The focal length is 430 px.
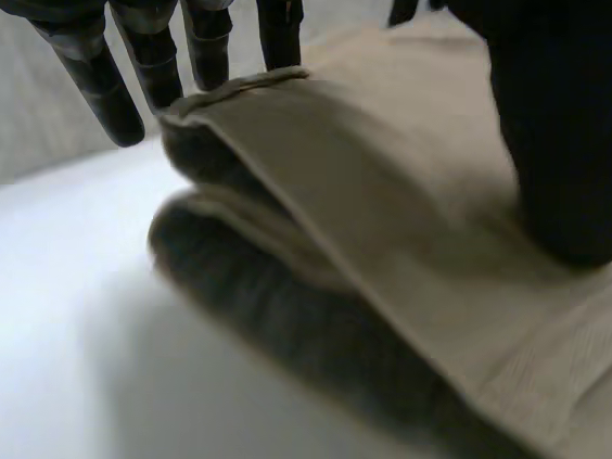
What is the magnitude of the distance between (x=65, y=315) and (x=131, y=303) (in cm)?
5.1

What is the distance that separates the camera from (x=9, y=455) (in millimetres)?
234

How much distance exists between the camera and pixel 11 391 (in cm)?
26.9

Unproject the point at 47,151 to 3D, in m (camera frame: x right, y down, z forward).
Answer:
(-0.349, -0.105, 0.562)

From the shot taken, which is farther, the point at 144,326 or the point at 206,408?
the point at 144,326

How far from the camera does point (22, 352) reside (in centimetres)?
29.6

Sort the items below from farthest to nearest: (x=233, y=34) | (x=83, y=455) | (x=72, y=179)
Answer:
(x=233, y=34) → (x=72, y=179) → (x=83, y=455)

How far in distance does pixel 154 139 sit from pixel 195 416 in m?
0.481

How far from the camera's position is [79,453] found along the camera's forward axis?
237 millimetres

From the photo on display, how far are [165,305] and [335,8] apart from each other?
2.154 feet

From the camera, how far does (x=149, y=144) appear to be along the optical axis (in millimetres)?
621

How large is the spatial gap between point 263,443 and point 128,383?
0.101m

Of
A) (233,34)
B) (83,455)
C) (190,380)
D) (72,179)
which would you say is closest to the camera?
(83,455)

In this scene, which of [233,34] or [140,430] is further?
[233,34]

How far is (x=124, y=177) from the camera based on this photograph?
1.749ft

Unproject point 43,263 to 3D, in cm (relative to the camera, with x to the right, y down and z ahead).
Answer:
(-24.4, 3.1, 38.6)

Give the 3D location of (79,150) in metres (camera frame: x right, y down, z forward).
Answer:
(-0.317, -0.111, 0.585)

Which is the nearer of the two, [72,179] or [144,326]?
[144,326]

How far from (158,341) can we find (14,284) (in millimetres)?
158

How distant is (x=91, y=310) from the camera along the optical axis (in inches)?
13.13

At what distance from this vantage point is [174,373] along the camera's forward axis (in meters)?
0.286

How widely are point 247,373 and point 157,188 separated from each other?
0.296 m

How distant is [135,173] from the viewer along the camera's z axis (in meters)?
0.541
